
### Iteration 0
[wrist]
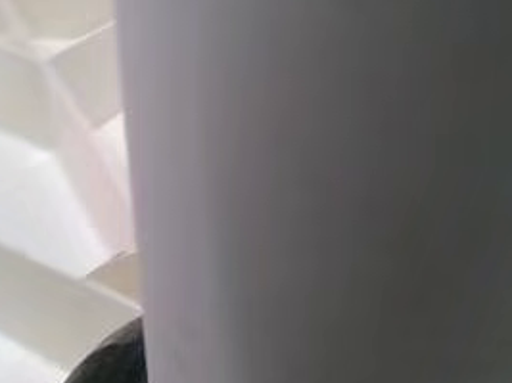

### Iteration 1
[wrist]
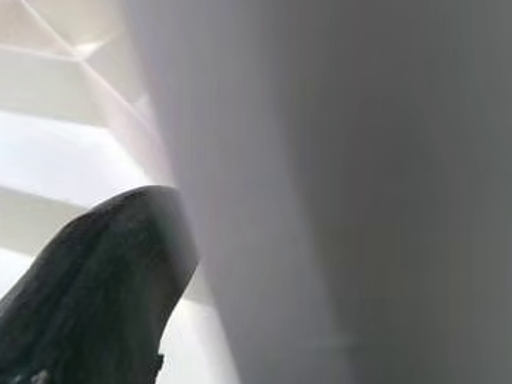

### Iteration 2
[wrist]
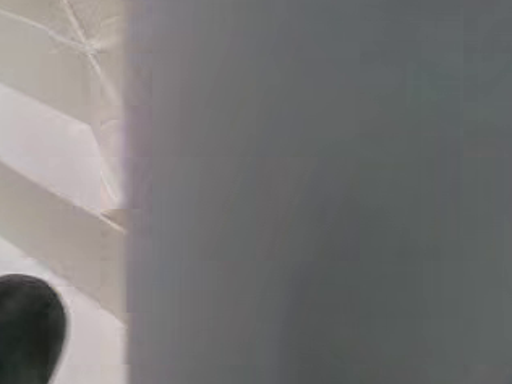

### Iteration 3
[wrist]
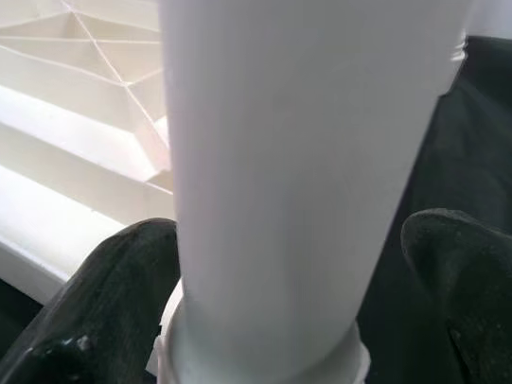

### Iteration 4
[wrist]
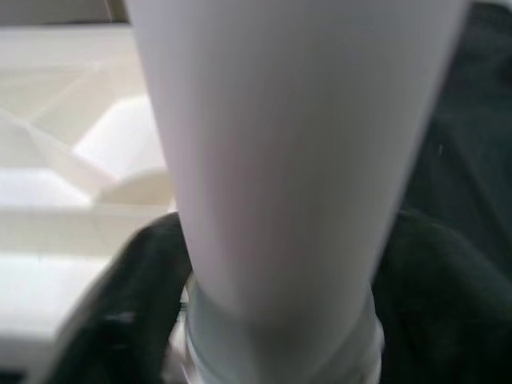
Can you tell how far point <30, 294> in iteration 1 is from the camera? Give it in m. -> roughly 0.068 m
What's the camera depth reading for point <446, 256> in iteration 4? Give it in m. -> roughly 0.062 m
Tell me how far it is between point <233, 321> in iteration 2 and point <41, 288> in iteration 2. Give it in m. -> roughly 0.039 m
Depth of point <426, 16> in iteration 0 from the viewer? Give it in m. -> roughly 0.041 m
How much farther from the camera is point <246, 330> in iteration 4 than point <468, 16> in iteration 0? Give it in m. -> 0.022 m
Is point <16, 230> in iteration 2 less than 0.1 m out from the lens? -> no
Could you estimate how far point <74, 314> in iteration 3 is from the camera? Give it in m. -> roughly 0.058 m
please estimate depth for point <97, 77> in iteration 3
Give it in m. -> roughly 0.245 m
